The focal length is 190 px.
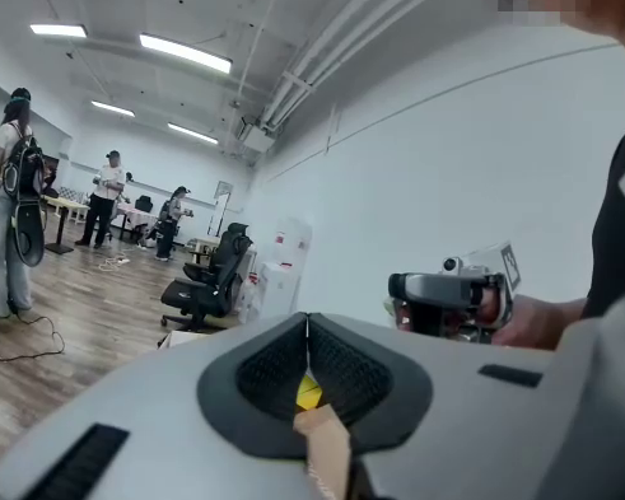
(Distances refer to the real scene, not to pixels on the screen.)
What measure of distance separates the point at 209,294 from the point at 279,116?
2469mm

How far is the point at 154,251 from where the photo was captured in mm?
3534

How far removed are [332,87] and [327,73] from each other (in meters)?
0.787

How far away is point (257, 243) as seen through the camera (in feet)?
10.609

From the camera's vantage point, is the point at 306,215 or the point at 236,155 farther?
the point at 236,155

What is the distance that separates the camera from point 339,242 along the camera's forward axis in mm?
1448

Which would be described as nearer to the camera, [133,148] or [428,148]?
[428,148]

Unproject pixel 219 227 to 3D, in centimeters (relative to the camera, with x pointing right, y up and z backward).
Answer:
(-194.7, 44.8, -374.2)

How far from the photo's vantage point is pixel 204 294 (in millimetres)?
1540

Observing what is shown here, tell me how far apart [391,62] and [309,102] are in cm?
176.4

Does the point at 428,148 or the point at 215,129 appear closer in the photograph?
the point at 428,148

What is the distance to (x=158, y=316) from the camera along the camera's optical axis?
1.621m

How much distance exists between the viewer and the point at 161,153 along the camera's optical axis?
3854 millimetres

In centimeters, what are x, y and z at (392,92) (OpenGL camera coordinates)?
(64.4, 118.6, -112.8)

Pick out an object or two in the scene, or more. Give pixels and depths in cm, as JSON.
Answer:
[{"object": "yellow box", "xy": [306, 391], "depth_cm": 43.6}]

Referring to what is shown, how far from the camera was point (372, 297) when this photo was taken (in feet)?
3.624

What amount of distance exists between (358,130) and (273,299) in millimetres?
1665

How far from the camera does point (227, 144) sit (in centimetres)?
412.3
